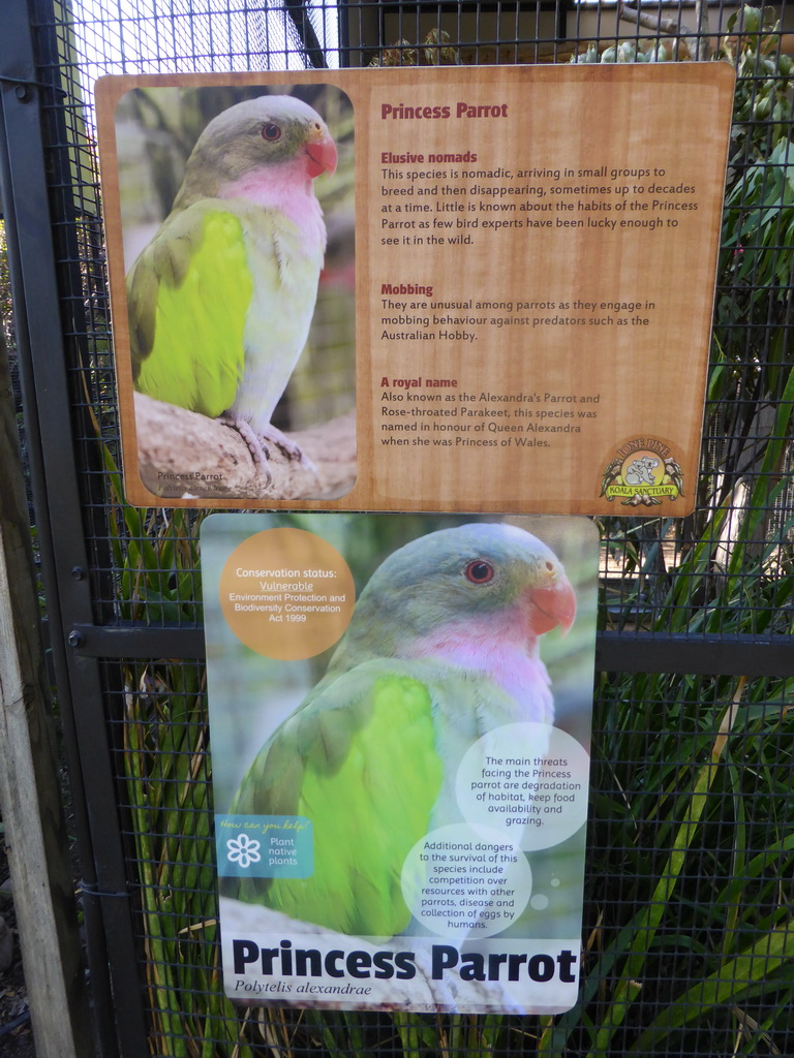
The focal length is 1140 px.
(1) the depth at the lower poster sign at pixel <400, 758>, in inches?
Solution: 32.8
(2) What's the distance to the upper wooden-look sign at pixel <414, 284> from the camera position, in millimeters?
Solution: 758
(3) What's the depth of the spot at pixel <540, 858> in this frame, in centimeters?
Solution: 84.1
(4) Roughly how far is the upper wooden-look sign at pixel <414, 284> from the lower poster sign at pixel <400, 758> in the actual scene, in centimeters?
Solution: 33.9
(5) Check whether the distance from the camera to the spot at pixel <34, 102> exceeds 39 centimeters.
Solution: yep
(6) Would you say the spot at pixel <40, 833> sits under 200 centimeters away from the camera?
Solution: yep
